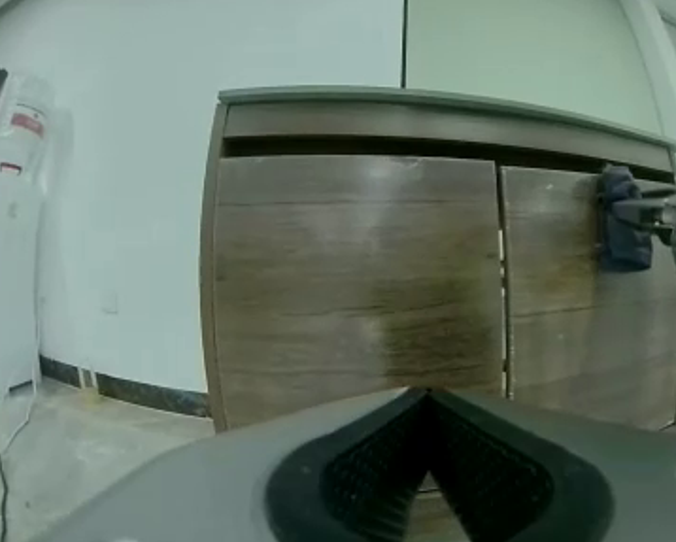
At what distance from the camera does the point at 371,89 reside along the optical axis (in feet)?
1.046

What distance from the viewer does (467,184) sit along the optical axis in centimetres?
31.6

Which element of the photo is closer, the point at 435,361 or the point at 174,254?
the point at 435,361

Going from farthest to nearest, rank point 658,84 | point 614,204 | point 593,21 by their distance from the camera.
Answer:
point 593,21 > point 658,84 > point 614,204

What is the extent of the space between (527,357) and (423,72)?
1.129m

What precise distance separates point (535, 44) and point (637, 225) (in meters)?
1.314

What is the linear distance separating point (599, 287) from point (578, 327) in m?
0.067

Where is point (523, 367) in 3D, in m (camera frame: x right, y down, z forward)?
(0.230, 0.130, 0.302)

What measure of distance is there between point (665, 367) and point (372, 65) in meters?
1.170

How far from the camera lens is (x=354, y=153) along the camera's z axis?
0.338 m

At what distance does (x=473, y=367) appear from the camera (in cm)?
31.4

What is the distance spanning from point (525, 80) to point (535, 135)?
101.4 cm

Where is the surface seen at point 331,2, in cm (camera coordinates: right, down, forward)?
(-9.7, -105.4, 88.2)

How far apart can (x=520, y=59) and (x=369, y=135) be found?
1213 millimetres

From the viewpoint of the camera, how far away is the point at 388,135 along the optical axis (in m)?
0.326

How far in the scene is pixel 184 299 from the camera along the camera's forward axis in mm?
939

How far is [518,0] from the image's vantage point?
886mm

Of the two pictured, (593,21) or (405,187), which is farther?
(593,21)

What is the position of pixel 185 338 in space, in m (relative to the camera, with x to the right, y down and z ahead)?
(-0.512, 0.225, 0.940)

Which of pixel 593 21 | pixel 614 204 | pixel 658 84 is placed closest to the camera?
pixel 614 204

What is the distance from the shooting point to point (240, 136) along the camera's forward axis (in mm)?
350

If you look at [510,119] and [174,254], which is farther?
[174,254]

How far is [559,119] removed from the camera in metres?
0.289
